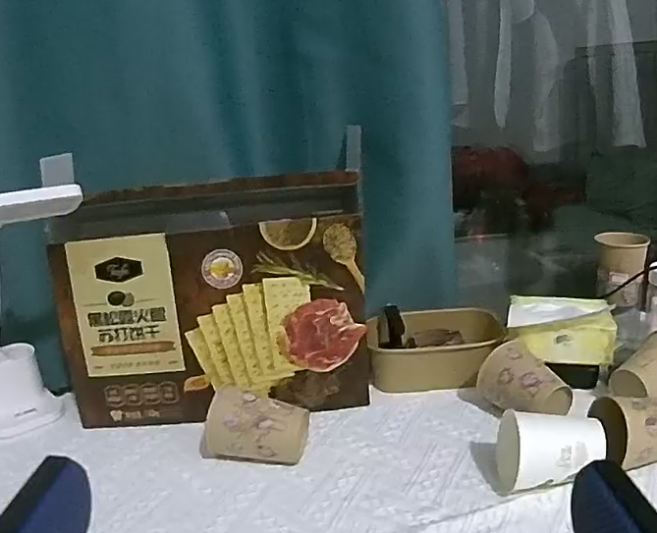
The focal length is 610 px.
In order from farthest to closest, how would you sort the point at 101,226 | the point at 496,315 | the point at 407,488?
1. the point at 496,315
2. the point at 101,226
3. the point at 407,488

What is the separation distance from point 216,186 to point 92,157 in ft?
0.635

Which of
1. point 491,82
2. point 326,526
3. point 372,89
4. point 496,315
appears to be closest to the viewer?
point 326,526

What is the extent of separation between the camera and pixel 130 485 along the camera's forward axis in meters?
0.528

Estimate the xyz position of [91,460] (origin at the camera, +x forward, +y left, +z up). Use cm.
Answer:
(56.9, 24.6, -20.1)

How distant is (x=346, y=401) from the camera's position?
0.660 m

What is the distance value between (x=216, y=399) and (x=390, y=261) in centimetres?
28.8

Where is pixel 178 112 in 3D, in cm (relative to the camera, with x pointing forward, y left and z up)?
(67.5, 17.5, 18.1)

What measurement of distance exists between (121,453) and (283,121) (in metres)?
0.430

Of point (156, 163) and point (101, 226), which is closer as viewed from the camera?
point (101, 226)

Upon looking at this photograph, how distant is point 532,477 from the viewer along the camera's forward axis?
456 millimetres

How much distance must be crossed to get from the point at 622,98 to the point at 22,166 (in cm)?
133.8

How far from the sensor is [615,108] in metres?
1.373

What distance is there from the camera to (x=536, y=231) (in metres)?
1.336

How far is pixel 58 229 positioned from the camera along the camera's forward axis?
58.2 centimetres

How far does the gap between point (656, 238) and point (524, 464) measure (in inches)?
41.92

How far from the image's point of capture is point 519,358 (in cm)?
60.0

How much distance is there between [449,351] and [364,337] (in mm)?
103

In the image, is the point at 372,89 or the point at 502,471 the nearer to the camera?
the point at 502,471

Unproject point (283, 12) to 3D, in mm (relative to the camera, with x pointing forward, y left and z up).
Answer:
(669, 53, 302)

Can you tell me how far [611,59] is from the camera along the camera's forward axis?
1.359m

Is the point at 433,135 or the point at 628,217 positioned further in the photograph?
the point at 628,217

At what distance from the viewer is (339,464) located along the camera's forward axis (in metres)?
0.557
